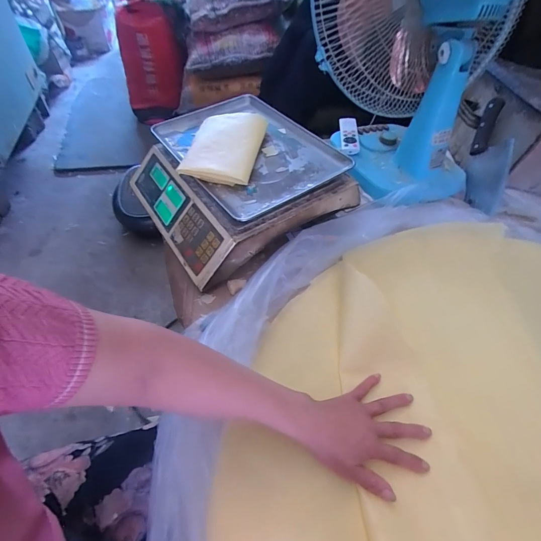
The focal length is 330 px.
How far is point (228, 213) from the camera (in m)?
0.563
